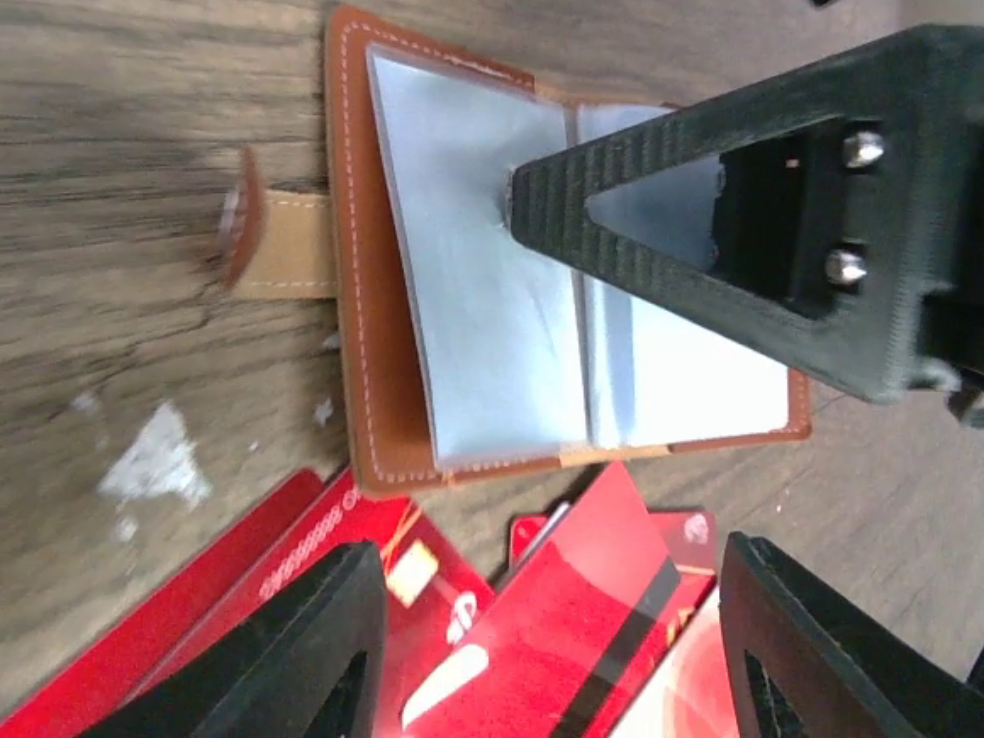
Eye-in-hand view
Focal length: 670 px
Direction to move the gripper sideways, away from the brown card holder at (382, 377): right.
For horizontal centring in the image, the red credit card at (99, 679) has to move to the right.
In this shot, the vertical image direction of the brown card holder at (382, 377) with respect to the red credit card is up.
